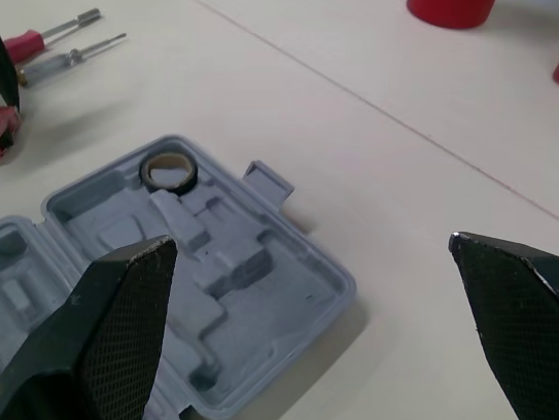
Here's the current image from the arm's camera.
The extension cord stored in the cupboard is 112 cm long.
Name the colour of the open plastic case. grey
Find the distance between the case at (248, 276) and the camera. 26.4 cm
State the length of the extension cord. The extension cord is 112 cm long.
For this image, determine the depth of pixel (174, 191). 30.5 cm
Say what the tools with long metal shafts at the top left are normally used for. turning screws
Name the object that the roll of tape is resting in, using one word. case
how far the case at (248, 276) from pixel (402, 117) 23.2 cm
is pixel (324, 100) more distant from the lens than pixel (93, 235)
True or false? true
